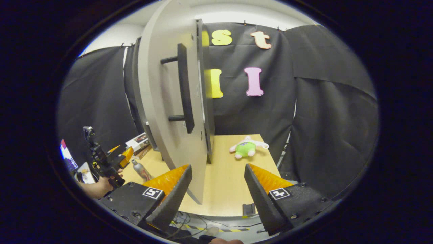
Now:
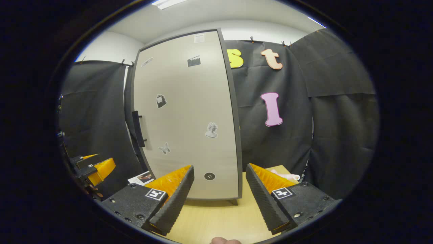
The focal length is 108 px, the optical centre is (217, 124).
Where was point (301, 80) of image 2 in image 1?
[289, 60]
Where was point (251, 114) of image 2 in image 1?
[234, 84]
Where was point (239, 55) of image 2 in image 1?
[229, 35]
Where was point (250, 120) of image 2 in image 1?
[232, 90]
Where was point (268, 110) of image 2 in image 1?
[249, 82]
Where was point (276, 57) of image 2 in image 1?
[266, 39]
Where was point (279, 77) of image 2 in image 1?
[265, 55]
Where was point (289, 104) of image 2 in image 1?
[272, 79]
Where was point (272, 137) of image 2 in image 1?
[253, 106]
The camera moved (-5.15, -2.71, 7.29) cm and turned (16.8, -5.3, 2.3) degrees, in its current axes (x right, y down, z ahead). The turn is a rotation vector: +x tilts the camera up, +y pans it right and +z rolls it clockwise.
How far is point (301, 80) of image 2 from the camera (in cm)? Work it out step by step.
Same point in image 1: (289, 60)
Lens distortion: too large to triangulate
Depth by eye ≈ 57.4 cm
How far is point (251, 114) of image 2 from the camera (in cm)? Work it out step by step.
Same point in image 1: (234, 84)
Lens distortion: too large to triangulate
Depth by eye ≈ 72.7 cm
